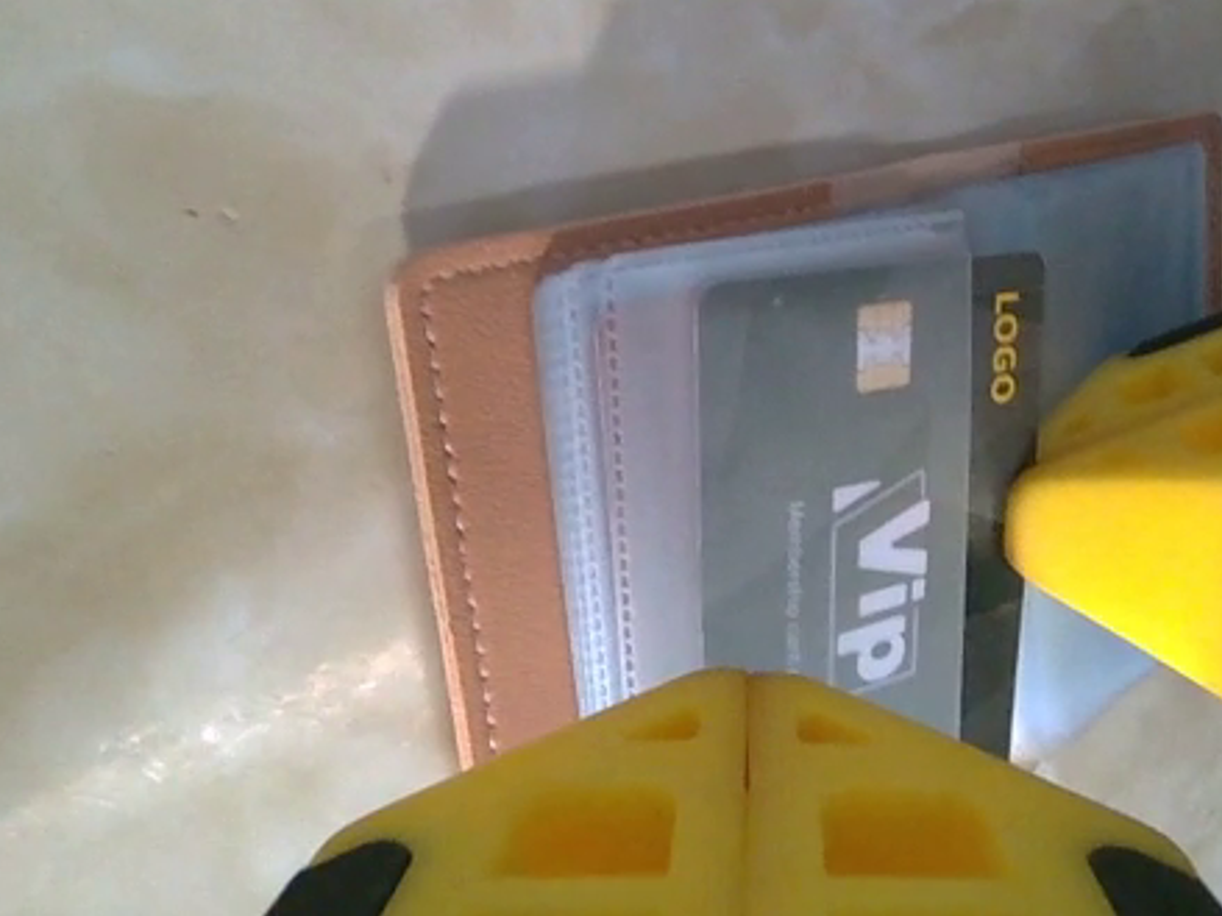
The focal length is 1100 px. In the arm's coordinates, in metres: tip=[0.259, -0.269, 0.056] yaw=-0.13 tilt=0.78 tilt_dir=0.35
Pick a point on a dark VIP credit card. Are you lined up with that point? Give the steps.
Dark VIP credit card: at (833, 374)
Where the gripper would land if lowered straight down: (511, 597)
Error right in the picture ~ 0.036 m
Error up in the picture ~ 0.024 m
Picture right, in the arm's axes = (cos(yaw), sin(yaw)) = (cos(-0.13), sin(-0.13)) = (0.992, -0.130)
Picture up, in the arm's axes = (-sin(yaw), cos(yaw)) = (0.130, 0.992)
Move = error right * picture right + error up * picture up = 0.036 * (0.992, -0.130) + 0.024 * (0.130, 0.992) = (0.039, 0.019) m
Goal = tip + move = (0.259, -0.269) + (0.039, 0.019) = (0.298, -0.250) m
Distance to move = sqrt(0.039**2 + 0.019**2) = 0.043 m
Lined up (within 0.02 m)? 0.043 >= 0.02, so no
